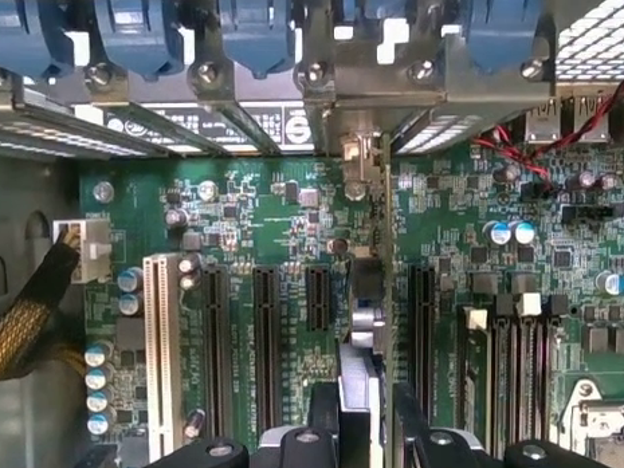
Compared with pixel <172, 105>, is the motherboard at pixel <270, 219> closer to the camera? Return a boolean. false
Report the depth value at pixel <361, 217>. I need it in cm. around 21.0 cm
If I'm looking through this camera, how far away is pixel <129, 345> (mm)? around 211 mm
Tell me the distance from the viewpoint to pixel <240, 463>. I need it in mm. around 99 mm
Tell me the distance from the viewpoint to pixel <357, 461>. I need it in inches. around 5.0 in
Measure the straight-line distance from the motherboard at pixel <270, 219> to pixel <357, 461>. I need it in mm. around 107 mm
